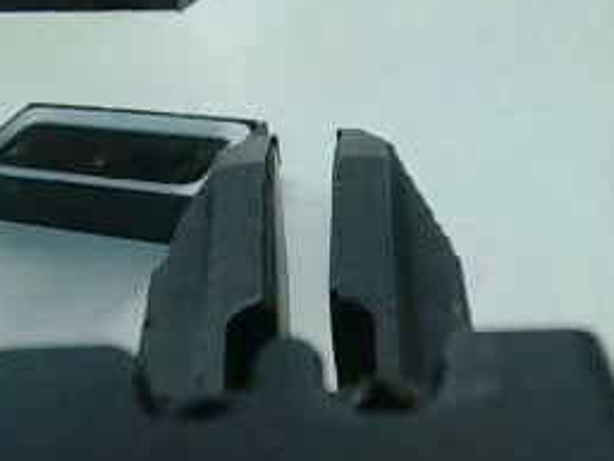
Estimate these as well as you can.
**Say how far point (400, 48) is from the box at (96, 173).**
156mm

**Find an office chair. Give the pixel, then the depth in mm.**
no office chair in this image

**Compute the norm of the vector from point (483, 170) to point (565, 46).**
97mm

